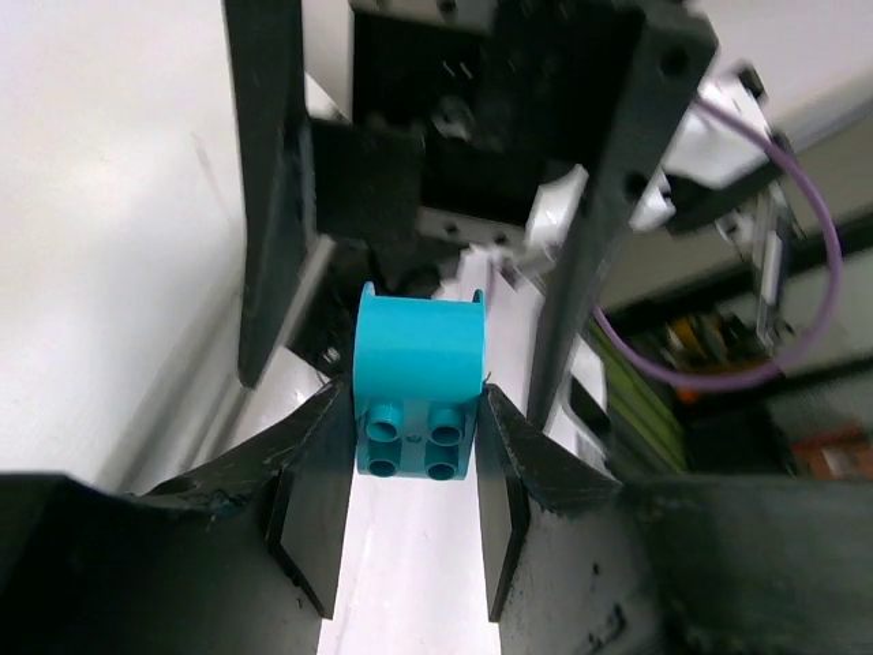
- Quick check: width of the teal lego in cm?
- 3.2 cm
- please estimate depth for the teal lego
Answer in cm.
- 13.2 cm
